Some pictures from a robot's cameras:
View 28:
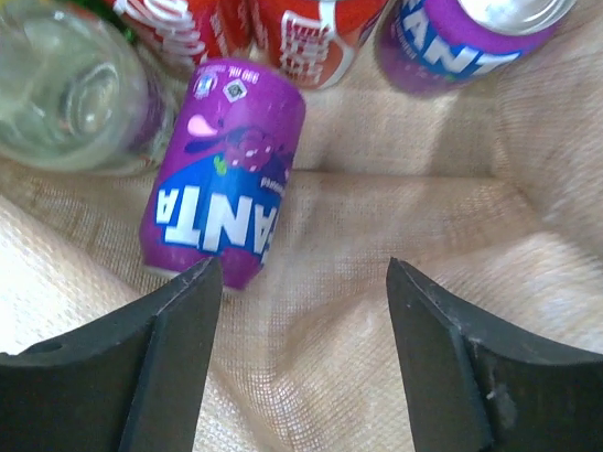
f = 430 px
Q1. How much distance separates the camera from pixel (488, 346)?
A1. ~0.075 meters

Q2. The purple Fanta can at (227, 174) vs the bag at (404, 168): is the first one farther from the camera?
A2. no

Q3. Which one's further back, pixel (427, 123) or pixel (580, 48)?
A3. pixel (427, 123)

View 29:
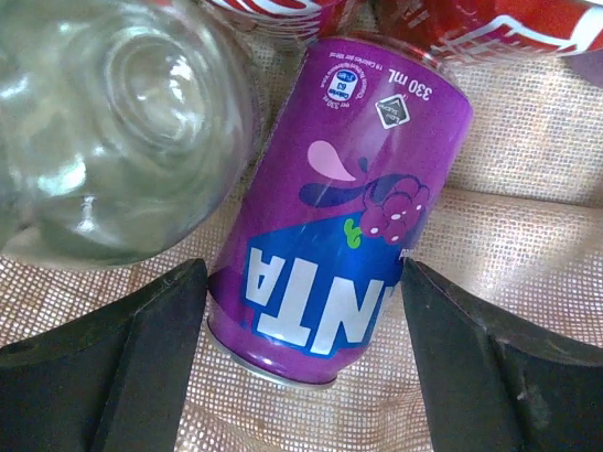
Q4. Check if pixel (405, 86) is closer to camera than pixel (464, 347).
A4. no

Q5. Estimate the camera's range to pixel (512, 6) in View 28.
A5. ~0.163 meters

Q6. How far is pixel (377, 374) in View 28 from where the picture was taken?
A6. ~0.160 meters

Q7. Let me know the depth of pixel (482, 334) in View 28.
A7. ~0.082 meters

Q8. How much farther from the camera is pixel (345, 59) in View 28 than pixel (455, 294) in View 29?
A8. 0.111 meters

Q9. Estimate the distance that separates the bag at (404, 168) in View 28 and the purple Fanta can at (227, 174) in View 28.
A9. ~0.130 meters

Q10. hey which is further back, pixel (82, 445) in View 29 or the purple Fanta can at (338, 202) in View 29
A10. the purple Fanta can at (338, 202) in View 29

